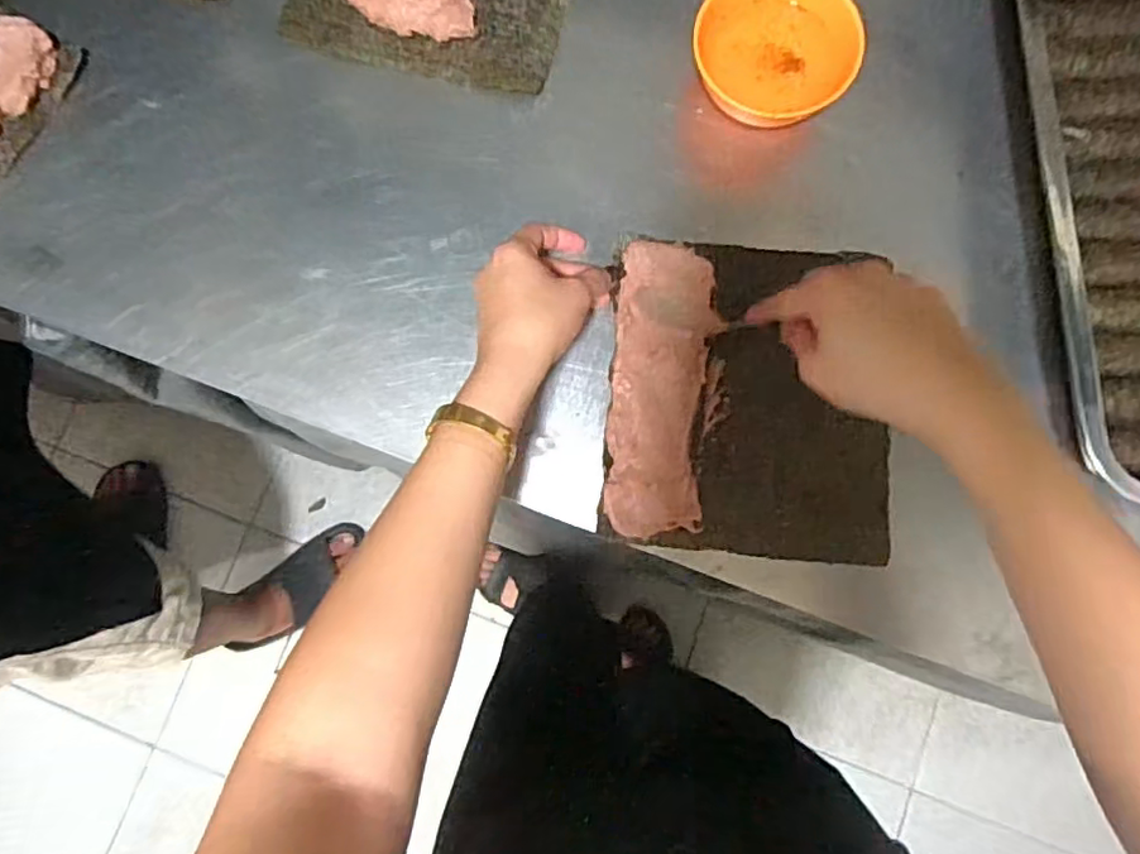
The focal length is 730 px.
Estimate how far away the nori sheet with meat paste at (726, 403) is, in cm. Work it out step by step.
Edge pixels: (744, 247), (744, 557)
Real size: about 20.0 cm
Size in the image = 557 - 247 = 310 px
Depth = focal length * real size / size in the image = 730 * 20.0 / 310 = 47.1 cm
